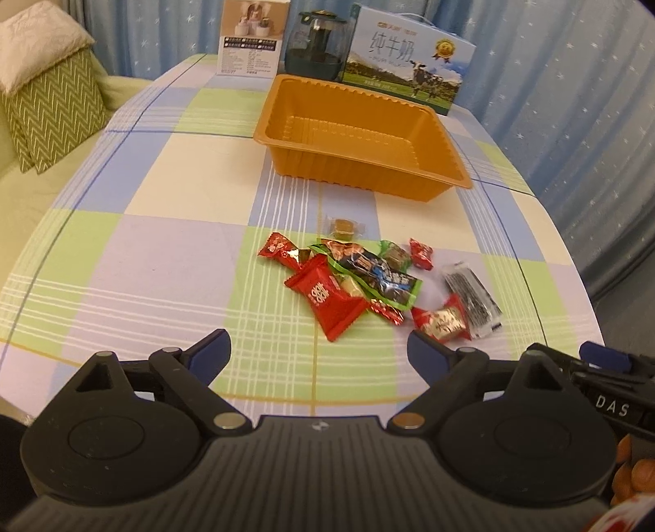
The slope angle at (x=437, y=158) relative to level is 76°.
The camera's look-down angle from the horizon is 53°.
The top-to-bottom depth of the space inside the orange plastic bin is 6.6cm.
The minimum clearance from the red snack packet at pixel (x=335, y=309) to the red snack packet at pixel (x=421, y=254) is 9.9cm.
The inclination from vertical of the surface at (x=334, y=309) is 33°.
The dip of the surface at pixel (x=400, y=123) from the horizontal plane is 79°.
